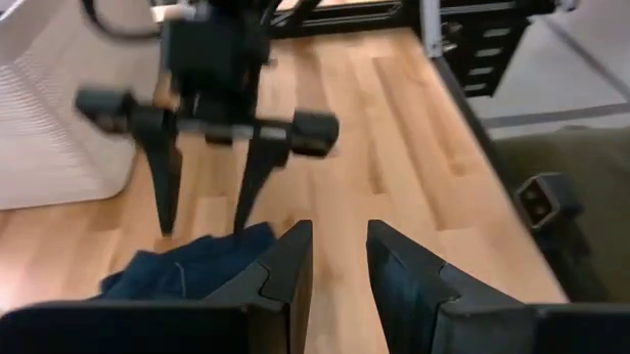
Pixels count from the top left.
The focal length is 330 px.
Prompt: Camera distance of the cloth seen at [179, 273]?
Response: About 29.0 cm

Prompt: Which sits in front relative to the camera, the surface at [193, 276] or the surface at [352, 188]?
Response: The surface at [193, 276]

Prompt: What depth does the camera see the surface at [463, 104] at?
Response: About 49.5 cm

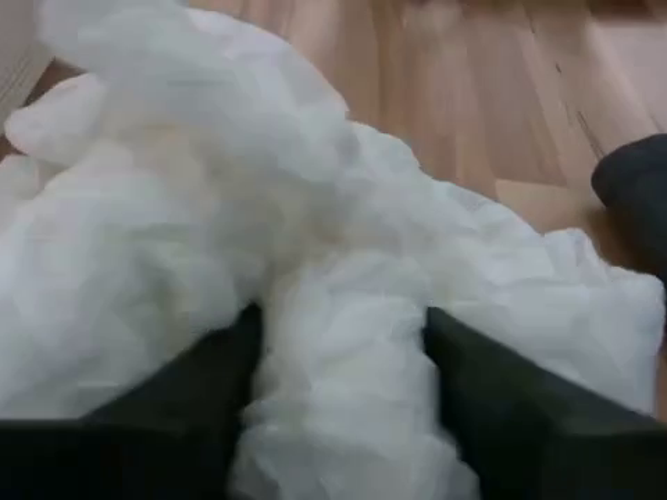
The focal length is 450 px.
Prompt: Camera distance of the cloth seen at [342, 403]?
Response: About 7.6 cm

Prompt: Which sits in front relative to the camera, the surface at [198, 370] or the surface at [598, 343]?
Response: The surface at [198, 370]

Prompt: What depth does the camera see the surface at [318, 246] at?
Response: About 10.1 cm

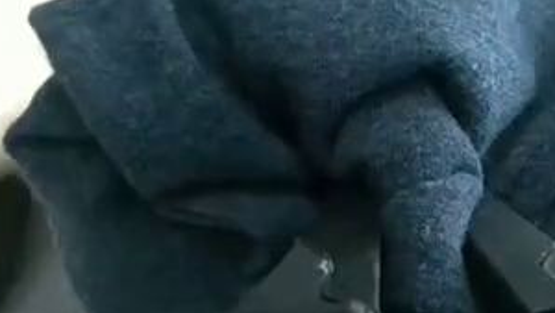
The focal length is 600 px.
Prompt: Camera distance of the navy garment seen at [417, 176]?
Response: About 8.3 cm

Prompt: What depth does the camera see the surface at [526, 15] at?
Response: About 11.2 cm

